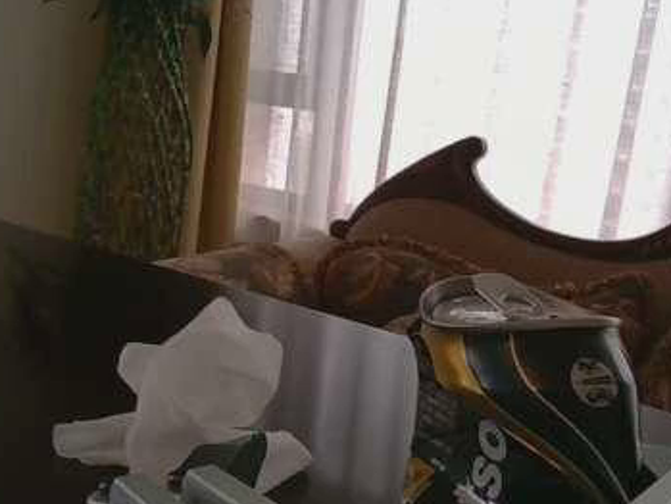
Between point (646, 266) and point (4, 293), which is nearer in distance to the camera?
point (4, 293)

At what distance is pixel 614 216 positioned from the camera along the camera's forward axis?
212.9cm

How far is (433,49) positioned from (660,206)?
0.850 meters

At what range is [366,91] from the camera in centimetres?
251.9

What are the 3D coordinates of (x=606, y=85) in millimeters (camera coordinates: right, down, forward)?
(775, -475, 2104)

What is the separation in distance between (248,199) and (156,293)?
7.653 feet

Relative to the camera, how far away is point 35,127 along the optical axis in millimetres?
2761

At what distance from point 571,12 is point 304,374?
2012 millimetres

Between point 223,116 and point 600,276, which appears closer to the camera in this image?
point 600,276

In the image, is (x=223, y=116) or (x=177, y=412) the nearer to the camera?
(x=177, y=412)

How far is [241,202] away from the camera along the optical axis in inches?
112.26

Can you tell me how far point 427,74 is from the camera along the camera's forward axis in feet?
7.838

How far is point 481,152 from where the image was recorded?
1.747 meters

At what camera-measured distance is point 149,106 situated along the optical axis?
2.103m

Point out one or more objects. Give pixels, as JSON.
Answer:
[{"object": "dark shiny wrapper", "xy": [523, 418]}]

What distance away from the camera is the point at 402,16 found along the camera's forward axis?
2408mm

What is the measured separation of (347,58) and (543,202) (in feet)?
2.718

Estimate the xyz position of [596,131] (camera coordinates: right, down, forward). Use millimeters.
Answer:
(757, -348, 2132)
